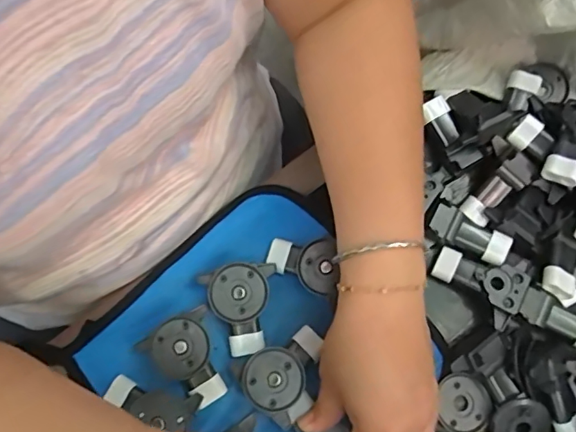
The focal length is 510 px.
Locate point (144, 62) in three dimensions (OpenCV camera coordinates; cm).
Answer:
(-7.4, -7.9, 26.0)

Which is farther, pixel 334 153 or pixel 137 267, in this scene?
pixel 137 267

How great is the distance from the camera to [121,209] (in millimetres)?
351

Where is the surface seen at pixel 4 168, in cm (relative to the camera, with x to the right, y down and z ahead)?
(-13.6, -2.3, 24.3)

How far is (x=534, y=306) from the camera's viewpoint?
38.1 cm

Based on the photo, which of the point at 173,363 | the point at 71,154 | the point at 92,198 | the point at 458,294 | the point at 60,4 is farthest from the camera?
the point at 458,294

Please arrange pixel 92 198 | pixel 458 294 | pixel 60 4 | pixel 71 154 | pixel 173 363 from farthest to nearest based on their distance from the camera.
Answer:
pixel 458 294
pixel 173 363
pixel 92 198
pixel 71 154
pixel 60 4

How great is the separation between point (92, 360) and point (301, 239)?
0.176 metres

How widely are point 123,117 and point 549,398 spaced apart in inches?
13.46

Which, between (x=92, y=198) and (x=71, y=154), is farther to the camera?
(x=92, y=198)

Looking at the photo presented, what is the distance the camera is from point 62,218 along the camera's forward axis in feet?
0.957

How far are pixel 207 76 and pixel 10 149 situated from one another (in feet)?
0.380

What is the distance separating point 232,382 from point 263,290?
71 mm

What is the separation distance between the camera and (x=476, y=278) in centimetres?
38.5

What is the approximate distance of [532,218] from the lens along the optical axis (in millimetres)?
395

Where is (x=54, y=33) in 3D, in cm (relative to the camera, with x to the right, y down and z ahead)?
(-10.5, -8.2, 22.7)

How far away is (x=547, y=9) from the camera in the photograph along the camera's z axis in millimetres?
352

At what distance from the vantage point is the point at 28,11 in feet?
0.707

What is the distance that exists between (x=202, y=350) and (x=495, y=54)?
34.2 cm

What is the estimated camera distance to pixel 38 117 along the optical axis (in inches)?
9.57

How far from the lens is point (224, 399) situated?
36.6 cm

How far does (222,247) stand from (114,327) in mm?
98

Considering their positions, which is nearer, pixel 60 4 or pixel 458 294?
pixel 60 4
